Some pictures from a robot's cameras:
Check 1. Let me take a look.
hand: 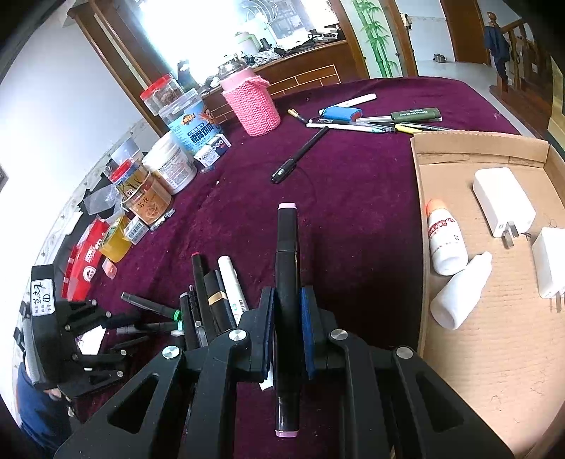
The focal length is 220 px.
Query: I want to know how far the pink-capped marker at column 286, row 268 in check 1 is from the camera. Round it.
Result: About 12 cm.
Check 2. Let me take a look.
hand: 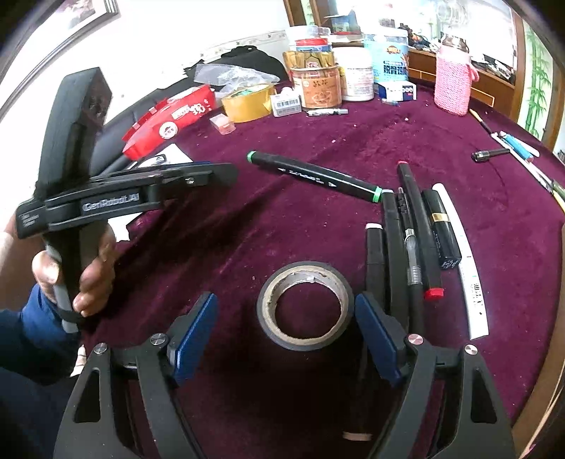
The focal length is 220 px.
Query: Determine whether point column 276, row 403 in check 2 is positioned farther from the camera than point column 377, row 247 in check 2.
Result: No.
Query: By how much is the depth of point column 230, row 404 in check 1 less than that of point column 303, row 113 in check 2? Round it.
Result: 28 cm.
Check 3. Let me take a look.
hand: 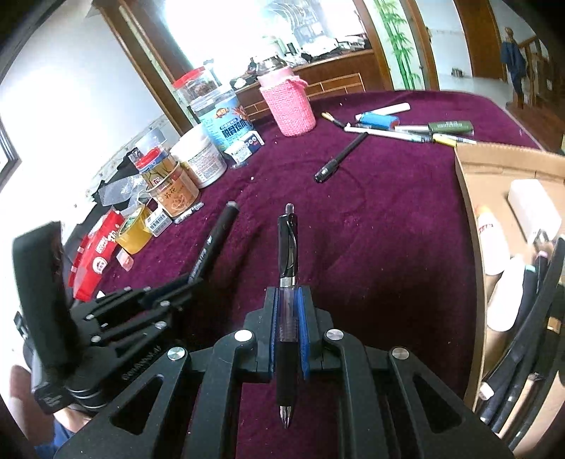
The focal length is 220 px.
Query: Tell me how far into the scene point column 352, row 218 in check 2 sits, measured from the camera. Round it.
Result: About 18 cm.
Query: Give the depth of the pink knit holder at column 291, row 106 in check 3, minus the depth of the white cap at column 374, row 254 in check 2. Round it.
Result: 22 cm.
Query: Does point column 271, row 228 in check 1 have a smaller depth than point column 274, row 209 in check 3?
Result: Yes.
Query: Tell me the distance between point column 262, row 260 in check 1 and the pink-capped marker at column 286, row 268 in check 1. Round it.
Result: About 10 cm.
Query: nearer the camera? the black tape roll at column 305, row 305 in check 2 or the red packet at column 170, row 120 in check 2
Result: The black tape roll.
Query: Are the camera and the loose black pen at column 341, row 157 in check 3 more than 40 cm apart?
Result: No.
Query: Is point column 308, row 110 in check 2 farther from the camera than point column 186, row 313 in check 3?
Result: Yes.
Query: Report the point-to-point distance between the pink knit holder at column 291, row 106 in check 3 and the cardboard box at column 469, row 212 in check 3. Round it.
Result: About 35 cm.
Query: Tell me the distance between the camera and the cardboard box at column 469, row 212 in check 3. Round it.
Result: About 14 cm.
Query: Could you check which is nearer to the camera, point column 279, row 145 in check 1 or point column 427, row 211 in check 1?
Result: Point column 427, row 211 in check 1.
